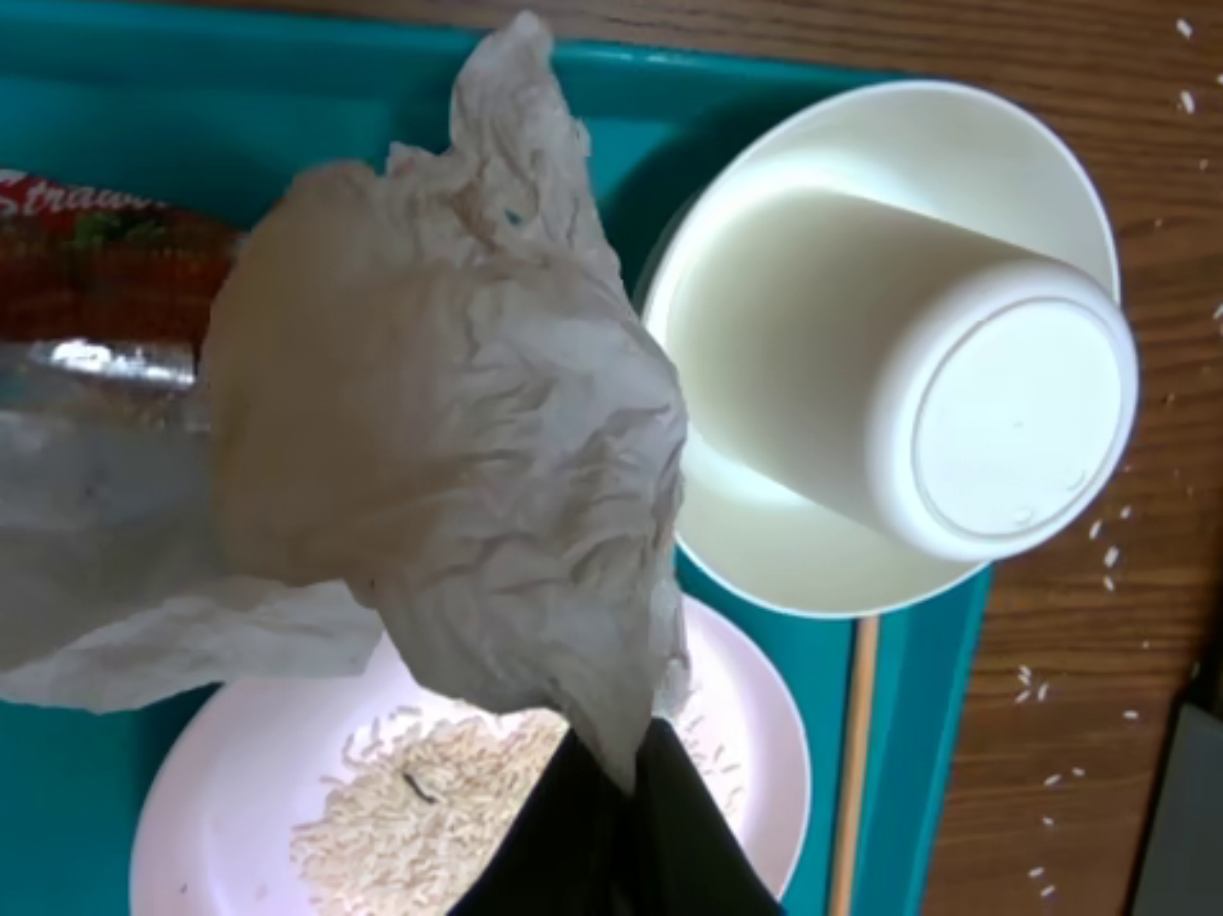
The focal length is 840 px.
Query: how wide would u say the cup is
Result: The breadth of the cup is about 57 mm.
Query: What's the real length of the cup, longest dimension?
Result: Along its longest axis, the cup measures 90 mm.
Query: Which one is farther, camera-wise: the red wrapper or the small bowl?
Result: From the camera's viewpoint, the farther of the red wrapper and the small bowl is the small bowl.
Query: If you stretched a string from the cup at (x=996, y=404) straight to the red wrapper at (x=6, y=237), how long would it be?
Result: The straight-line distance between the cup and the red wrapper is 179 mm.
